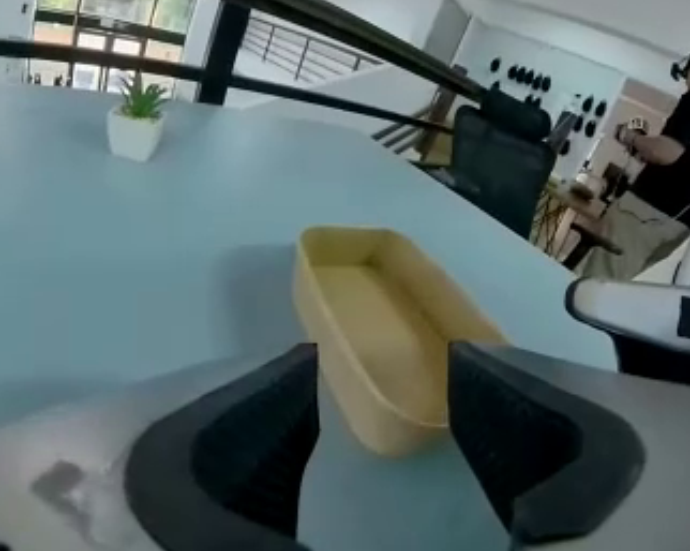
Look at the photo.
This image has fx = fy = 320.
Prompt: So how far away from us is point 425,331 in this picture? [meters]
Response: It's about 0.247m away.

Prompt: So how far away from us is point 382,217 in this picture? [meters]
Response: It's about 0.395m away.

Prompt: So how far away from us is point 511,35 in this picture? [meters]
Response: It's about 3.566m away.

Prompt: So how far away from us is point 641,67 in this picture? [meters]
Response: It's about 2.416m away.

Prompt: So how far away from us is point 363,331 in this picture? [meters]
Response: It's about 0.230m away.

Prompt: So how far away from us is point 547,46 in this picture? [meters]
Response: It's about 3.306m away.

